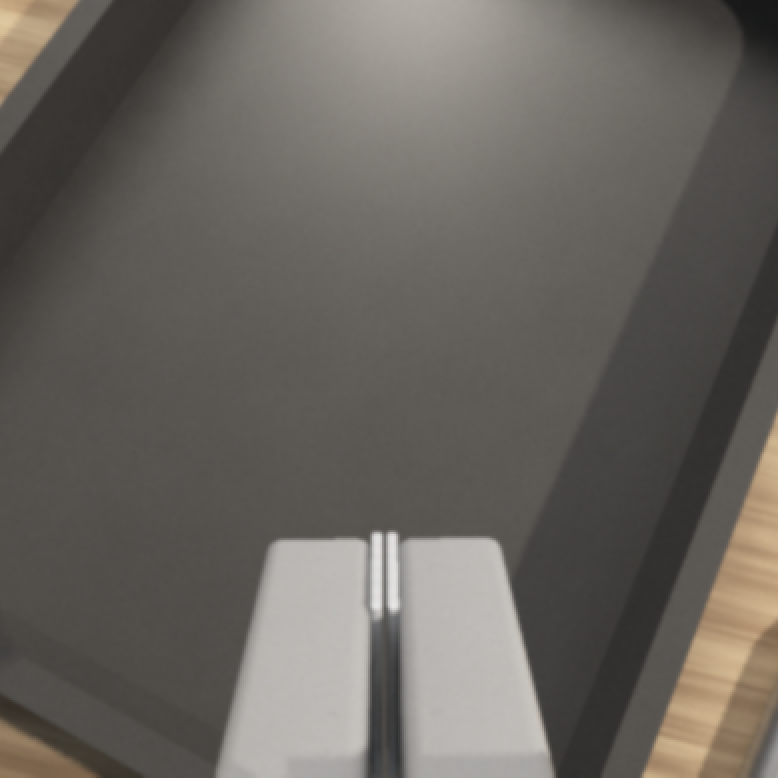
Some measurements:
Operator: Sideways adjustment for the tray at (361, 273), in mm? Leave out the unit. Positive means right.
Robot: -6
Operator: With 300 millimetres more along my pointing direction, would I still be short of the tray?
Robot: nope
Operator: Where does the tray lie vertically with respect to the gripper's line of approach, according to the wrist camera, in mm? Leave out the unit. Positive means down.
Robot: -10
